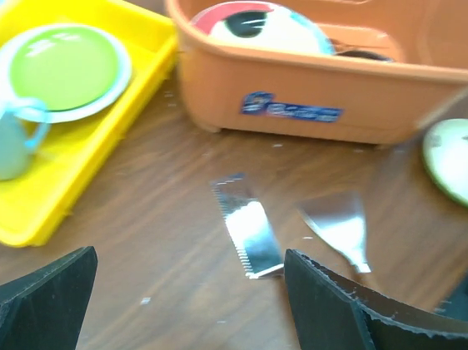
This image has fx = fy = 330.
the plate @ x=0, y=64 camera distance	43 cm
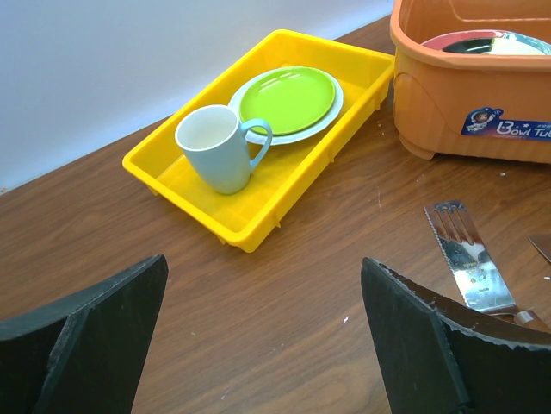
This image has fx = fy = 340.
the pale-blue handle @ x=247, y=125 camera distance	42 cm
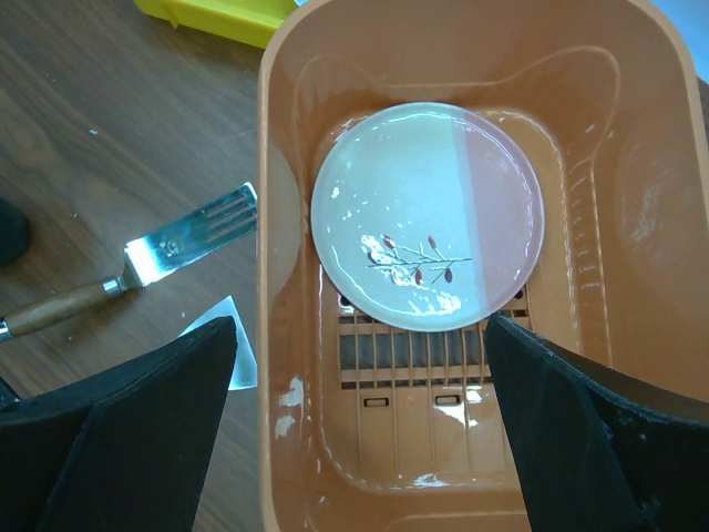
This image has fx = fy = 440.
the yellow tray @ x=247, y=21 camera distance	39 cm
